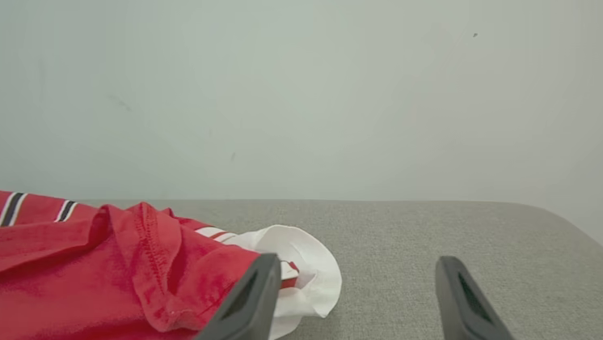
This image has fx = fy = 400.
range to point (259, 26):
58.0cm
point (571, 125) depth:
60.6cm
depth excess of point (263, 57) over point (541, 321):
33.9cm
point (263, 57) / point (541, 321) distance:
48.5cm
direct distance point (138, 220)–point (152, 112):
42.0cm
